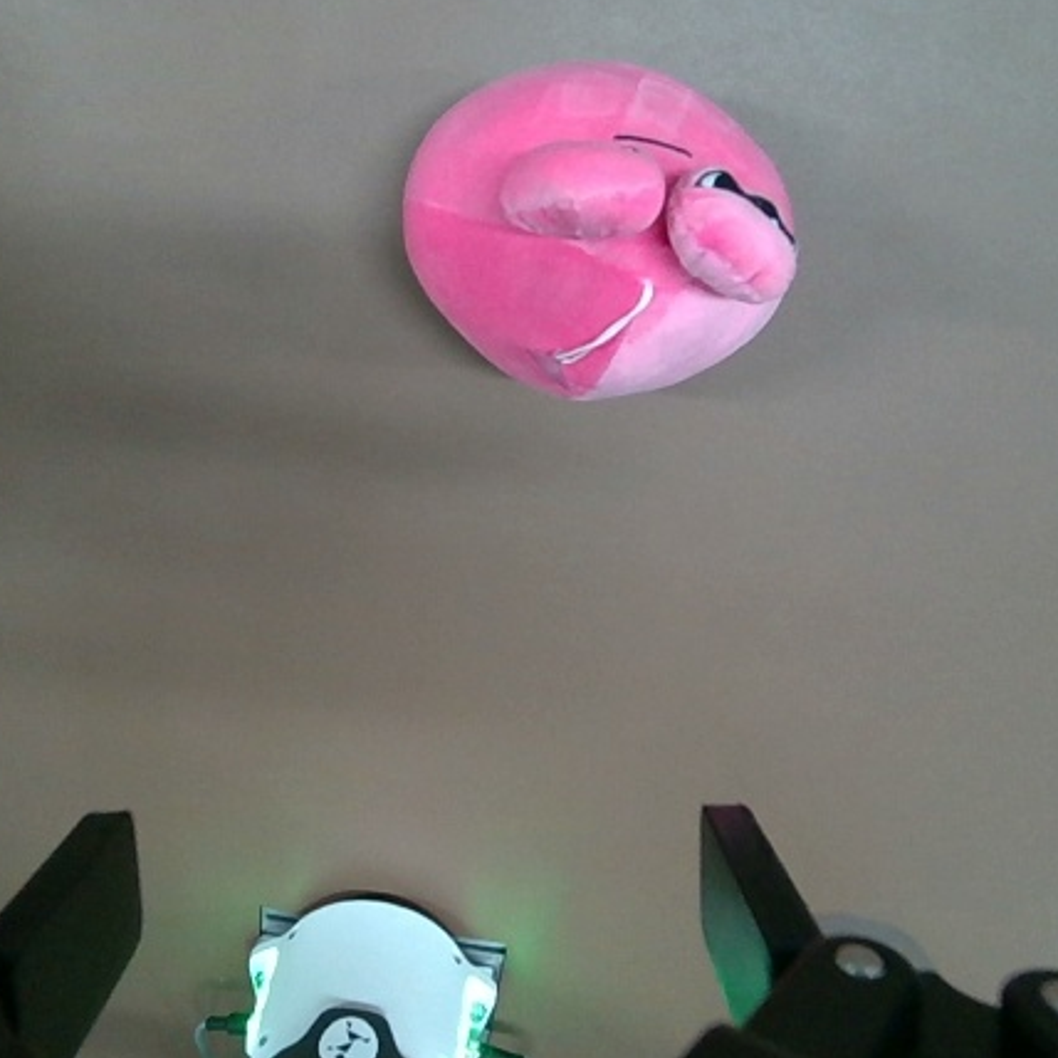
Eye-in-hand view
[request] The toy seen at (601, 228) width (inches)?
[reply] 6.6
